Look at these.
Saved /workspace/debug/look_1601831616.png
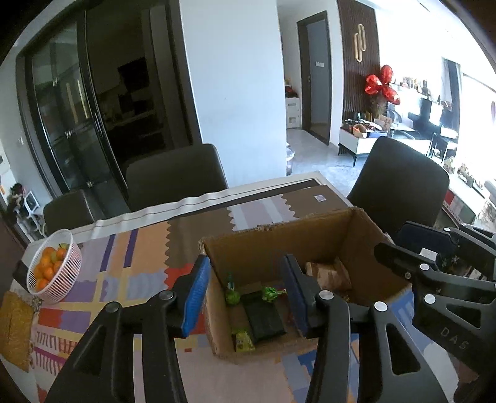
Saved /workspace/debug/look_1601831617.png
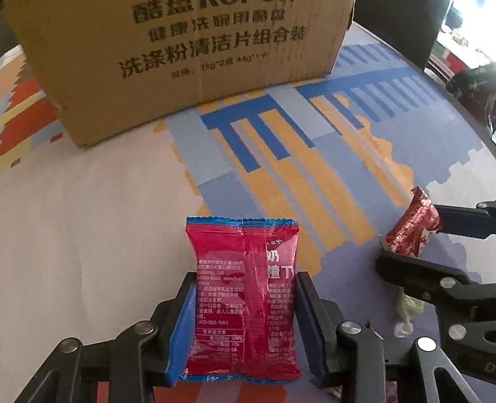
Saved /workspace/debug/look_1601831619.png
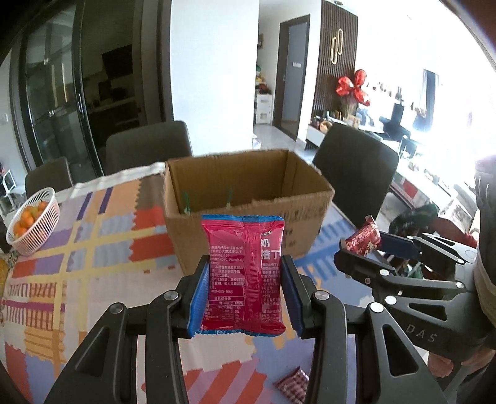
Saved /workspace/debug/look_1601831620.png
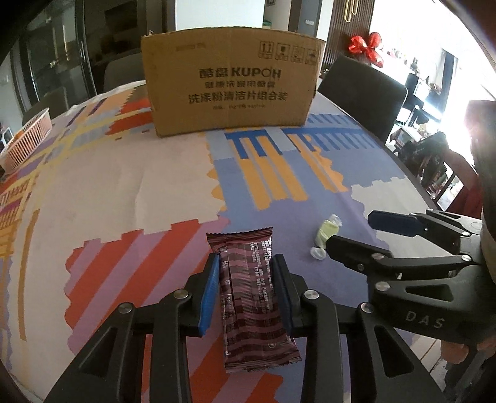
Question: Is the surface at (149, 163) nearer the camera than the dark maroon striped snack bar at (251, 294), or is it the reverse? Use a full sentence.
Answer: Comparing the surface at (149, 163) with the dark maroon striped snack bar at (251, 294), the nearer to the camera is the dark maroon striped snack bar at (251, 294).

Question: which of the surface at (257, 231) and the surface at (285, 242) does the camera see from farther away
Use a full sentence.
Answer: Of the surface at (257, 231) and the surface at (285, 242), the more remote from the camera is the surface at (285, 242).

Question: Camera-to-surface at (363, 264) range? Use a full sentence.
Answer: From the viewpoint of this photo, the surface at (363, 264) is 3.6 inches away.

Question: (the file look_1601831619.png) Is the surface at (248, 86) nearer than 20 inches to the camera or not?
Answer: no

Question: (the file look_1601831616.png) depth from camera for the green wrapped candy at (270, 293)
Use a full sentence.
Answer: Relative to the camera, the green wrapped candy at (270, 293) sits at a depth of 11.4 inches.

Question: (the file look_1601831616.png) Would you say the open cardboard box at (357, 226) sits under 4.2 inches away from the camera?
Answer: no

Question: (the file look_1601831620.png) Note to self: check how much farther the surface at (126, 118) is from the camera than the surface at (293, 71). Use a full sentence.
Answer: Subtracting the depth of the surface at (293, 71) from that of the surface at (126, 118) gives 3.8 inches.

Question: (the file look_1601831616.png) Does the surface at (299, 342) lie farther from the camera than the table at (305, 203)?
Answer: no

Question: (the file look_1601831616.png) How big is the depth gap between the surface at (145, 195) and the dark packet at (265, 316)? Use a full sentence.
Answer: The surface at (145, 195) sits deeper in the scene than the dark packet at (265, 316), by 14.2 inches.

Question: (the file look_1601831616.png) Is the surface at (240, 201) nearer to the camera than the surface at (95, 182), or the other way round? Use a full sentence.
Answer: From the camera's viewpoint, the closer of the surface at (95, 182) and the surface at (240, 201) is the surface at (240, 201).

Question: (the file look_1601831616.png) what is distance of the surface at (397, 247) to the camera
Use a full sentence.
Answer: From where the picture was taken, the surface at (397, 247) is about 3.9 inches away.

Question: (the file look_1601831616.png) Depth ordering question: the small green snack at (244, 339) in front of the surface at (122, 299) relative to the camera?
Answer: yes

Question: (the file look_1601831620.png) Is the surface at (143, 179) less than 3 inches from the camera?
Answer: no

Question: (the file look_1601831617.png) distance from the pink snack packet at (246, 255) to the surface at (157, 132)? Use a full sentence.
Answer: The pink snack packet at (246, 255) and the surface at (157, 132) are 4.8 inches apart.

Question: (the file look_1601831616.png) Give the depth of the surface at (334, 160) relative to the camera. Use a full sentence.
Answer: The depth at the surface at (334, 160) is 87.6 inches.

